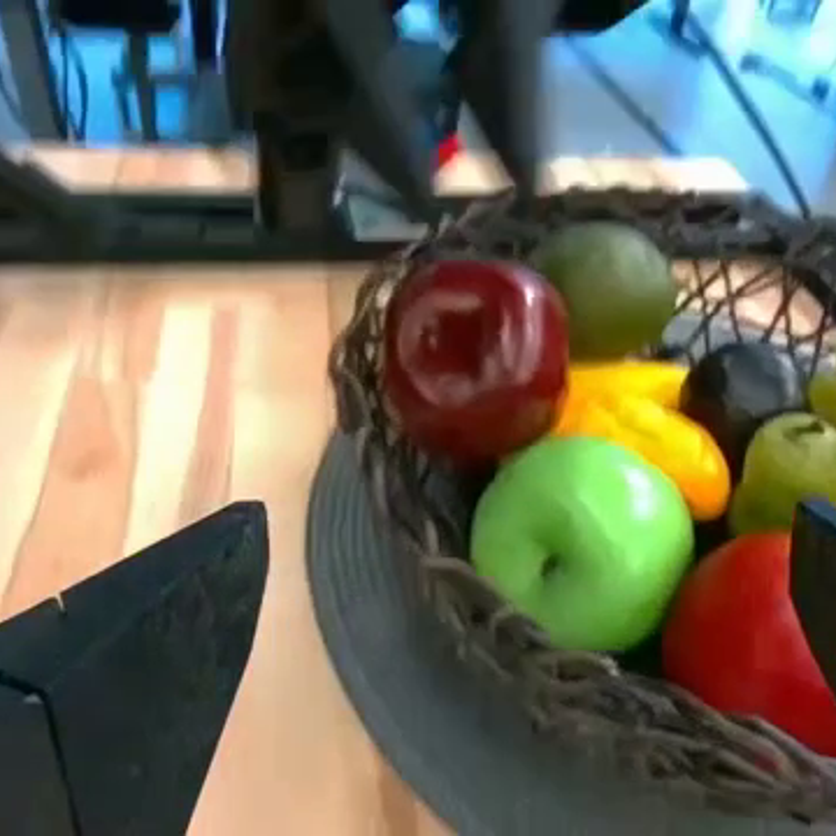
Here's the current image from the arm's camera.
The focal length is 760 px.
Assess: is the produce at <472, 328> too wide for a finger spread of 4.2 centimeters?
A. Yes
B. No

A

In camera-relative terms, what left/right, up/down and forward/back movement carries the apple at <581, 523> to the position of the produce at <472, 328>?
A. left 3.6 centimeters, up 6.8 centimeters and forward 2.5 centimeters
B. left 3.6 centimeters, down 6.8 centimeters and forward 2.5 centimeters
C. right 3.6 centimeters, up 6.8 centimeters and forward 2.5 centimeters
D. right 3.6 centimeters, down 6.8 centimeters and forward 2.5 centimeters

A

